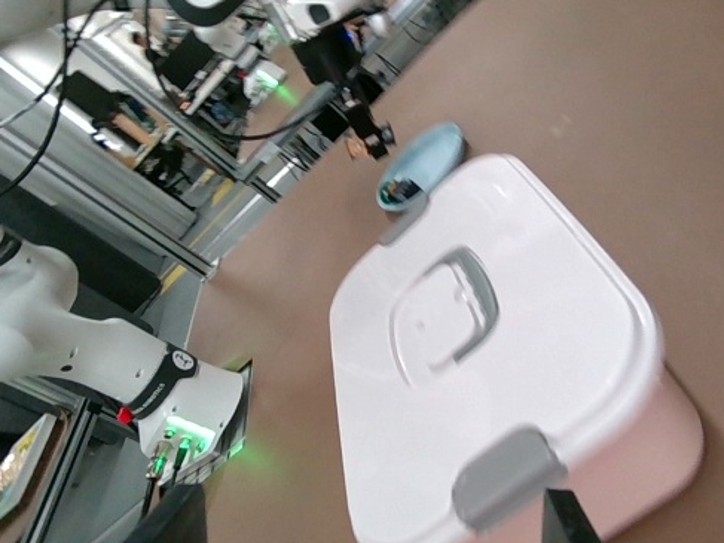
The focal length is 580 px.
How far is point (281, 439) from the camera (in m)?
0.805
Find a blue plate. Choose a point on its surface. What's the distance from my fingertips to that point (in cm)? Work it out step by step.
Where the fingertips would meet: pixel (379, 500), depth: about 16.4 cm
Blue plate: pixel (434, 150), depth: about 97.0 cm
Ahead = object depth - fingertip depth = 97.0 - 16.4 = 80.6 cm
Right of the fingertips: about 4.1 cm
Down from the fingertips: about -29.6 cm
Total distance = sqrt(ahead^2 + right^2 + down^2) = sqrt(80.6^2 + 4.1^2 + (-29.6)^2) = 86.0 cm
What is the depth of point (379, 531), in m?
0.369
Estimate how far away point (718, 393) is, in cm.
42.2
